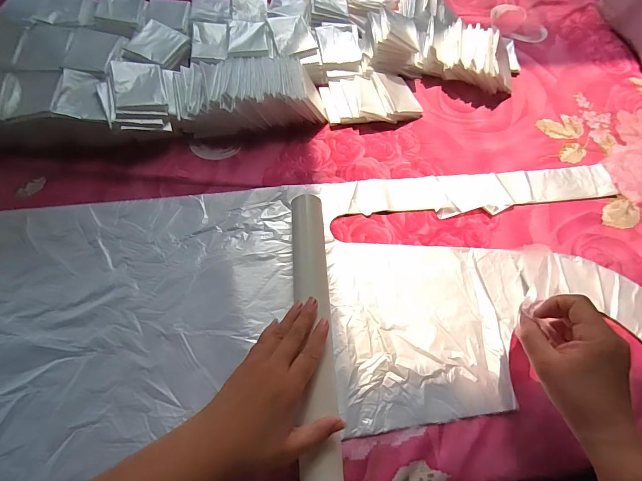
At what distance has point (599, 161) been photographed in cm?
51.9

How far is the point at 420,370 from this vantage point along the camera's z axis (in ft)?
1.21

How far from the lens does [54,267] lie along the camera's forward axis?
39.2 centimetres

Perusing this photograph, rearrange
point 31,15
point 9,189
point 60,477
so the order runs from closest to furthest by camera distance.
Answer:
point 60,477
point 9,189
point 31,15

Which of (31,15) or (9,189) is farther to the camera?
(31,15)

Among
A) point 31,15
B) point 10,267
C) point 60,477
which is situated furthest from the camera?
point 31,15

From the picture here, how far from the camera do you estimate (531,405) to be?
35.7 centimetres

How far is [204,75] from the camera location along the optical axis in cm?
48.7

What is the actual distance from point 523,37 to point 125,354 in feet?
2.75

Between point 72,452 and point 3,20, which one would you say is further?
point 3,20

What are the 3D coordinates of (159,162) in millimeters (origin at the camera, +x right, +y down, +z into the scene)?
(-224, -108, 478)

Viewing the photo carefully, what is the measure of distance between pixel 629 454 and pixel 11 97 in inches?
29.31

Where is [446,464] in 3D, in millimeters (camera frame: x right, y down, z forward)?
(122, 218, 334)

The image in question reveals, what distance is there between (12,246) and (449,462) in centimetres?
53.5

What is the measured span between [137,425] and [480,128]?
0.60m

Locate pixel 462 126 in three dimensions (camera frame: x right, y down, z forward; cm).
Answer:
(22.5, -18.0, 54.5)

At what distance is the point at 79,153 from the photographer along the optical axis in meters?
0.46

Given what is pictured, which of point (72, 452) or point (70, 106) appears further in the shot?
point (70, 106)

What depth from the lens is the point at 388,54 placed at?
1.806ft

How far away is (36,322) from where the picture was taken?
1.204 ft

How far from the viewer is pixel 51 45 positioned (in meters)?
0.49

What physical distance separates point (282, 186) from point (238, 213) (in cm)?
7.1

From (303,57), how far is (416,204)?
29.5 cm
